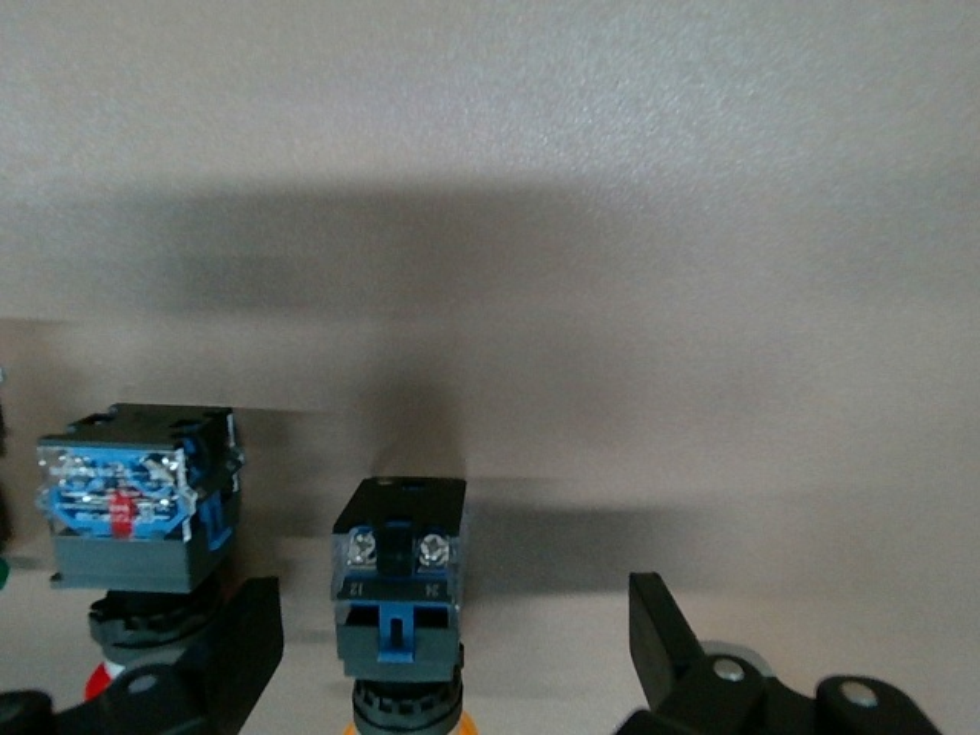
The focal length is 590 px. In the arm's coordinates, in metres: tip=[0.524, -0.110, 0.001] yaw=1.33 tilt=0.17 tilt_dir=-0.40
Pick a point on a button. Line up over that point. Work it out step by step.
Button: at (398, 591)
Spot straight below the gripper: (454, 585)
Offset right in the picture ≈ -0.011 m
Offset up in the picture ≈ 0.015 m
Picture right, in the arm's axes = (cos(yaw), sin(yaw)) = (cos(1.33), sin(1.33)) = (0.238, 0.971)
Picture up, in the arm's axes = (-sin(yaw), cos(yaw)) = (-0.971, 0.238)
Move = offset right × picture right + offset up × picture up = -0.011 × (0.238, 0.971) + 0.015 × (-0.971, 0.238) = (-0.017, -0.007) m
Target = tip + move = (0.524, -0.110) + (-0.017, -0.007) = (0.507, -0.117) m
Distance to move = √((-0.017)² + (-0.007)²) = 0.018 m
Lined up before the move (within 0.02 m)? 0.018 < 0.02, so yes
